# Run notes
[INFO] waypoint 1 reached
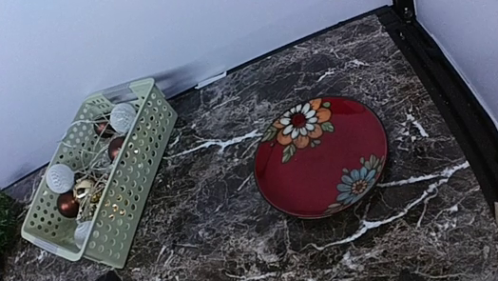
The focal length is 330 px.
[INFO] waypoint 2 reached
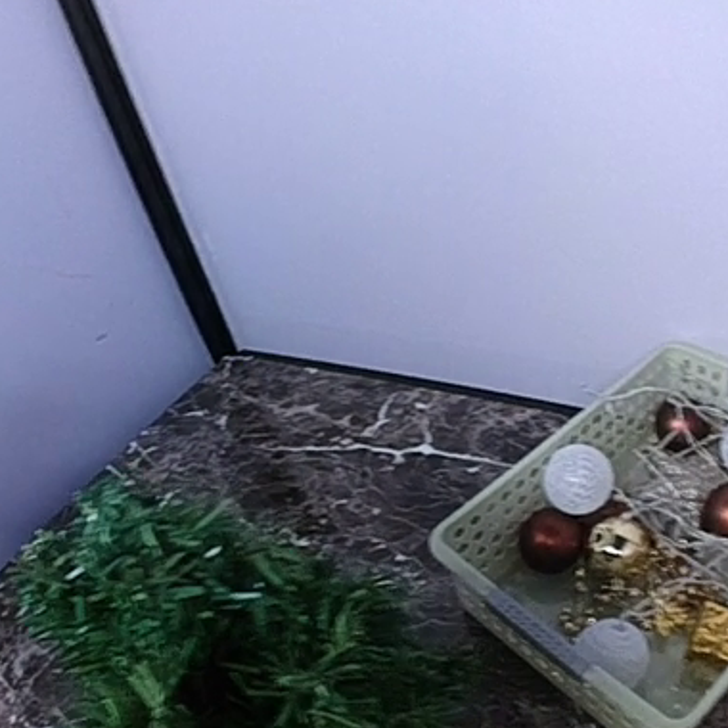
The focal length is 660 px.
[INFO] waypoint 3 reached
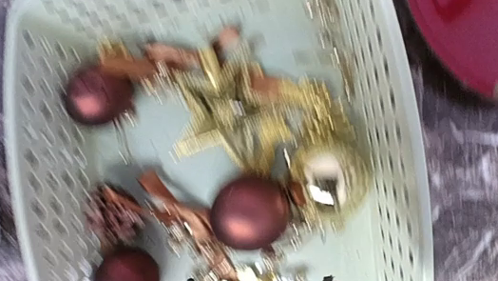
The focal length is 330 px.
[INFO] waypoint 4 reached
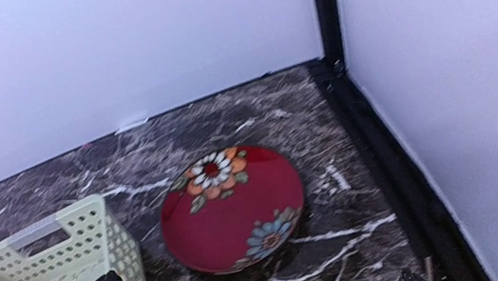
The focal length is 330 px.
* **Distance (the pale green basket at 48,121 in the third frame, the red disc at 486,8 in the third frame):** 31.9 centimeters
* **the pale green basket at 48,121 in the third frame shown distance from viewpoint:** 17.8 centimeters
